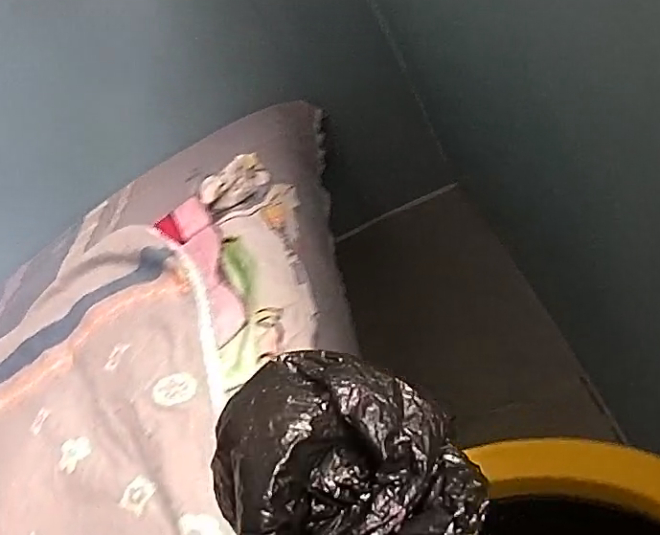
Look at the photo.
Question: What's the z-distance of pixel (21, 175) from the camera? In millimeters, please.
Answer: Roughly 1611 mm.

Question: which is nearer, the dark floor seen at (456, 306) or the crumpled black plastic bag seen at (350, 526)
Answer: The crumpled black plastic bag.

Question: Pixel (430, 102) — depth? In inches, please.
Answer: Roughly 56.7 in.

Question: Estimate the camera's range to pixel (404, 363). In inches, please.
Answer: Roughly 48.4 in.

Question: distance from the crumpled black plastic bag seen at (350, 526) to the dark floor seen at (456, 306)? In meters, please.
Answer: Roughly 1.227 m.

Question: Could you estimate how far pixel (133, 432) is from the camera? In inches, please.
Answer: Roughly 21.1 in.

